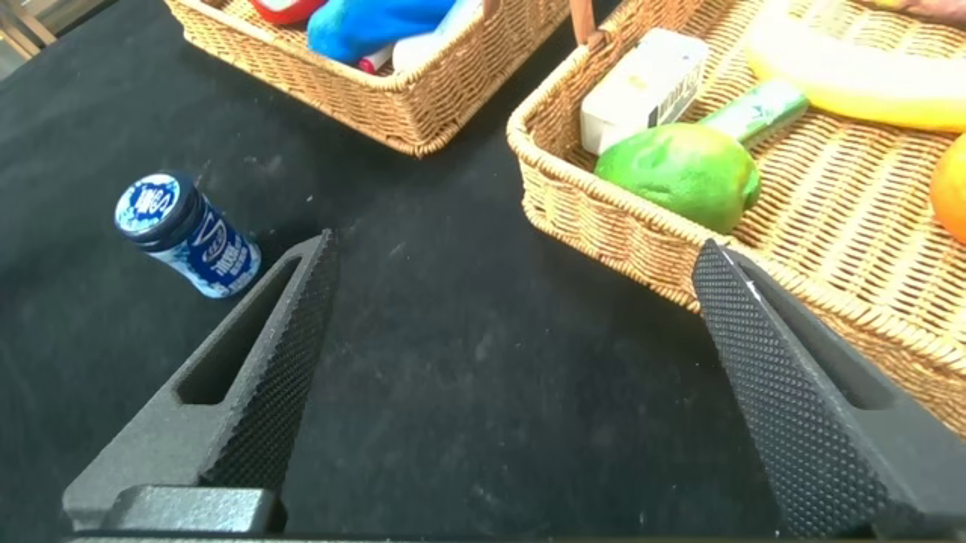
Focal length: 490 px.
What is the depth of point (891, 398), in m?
0.076
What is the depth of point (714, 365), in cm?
24.8
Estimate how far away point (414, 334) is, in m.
0.293
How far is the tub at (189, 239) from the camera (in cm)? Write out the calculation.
Physical size ≈ 4.4 cm
Opposite edges: (163, 261), (215, 209)
Size in the image = √((215 − 163)² + (261 − 209)²) = 74 px
Depth = focal length × physical size ÷ size in the image = 490 × 4.4 ÷ 74 = 29.1 cm
